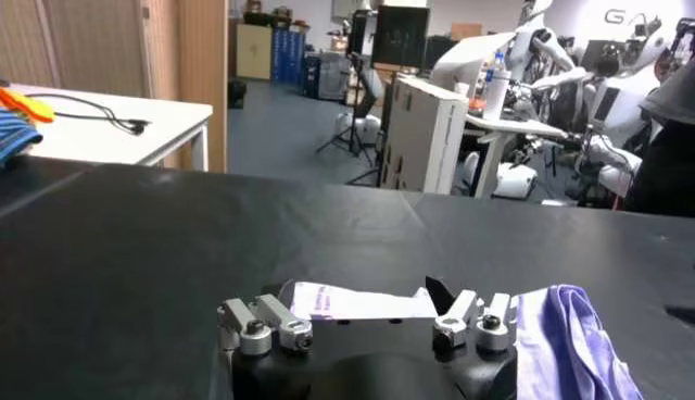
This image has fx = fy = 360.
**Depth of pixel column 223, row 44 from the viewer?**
~1.77 m.

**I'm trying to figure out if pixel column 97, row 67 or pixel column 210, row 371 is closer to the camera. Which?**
Pixel column 210, row 371.

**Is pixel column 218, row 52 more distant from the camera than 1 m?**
Yes.

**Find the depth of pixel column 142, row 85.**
~1.65 m.

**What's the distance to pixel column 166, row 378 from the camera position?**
~0.26 m.

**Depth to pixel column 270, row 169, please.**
~2.87 m.

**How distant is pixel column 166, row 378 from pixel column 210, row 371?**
~0.03 m.

